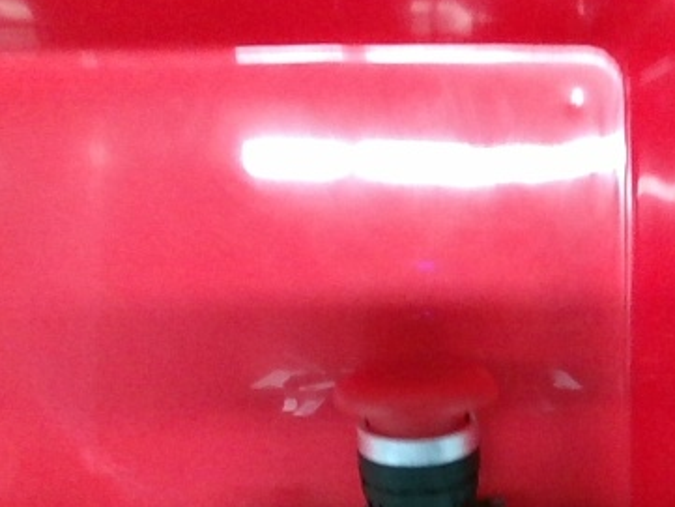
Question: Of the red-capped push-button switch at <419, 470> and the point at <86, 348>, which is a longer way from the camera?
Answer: point at <86, 348>

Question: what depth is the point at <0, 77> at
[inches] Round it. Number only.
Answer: 8

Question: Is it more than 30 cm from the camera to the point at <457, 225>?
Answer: Nope

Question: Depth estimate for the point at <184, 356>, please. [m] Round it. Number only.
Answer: 0.20

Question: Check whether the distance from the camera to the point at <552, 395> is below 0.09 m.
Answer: Nope

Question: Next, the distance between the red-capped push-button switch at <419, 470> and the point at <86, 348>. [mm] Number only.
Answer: 96

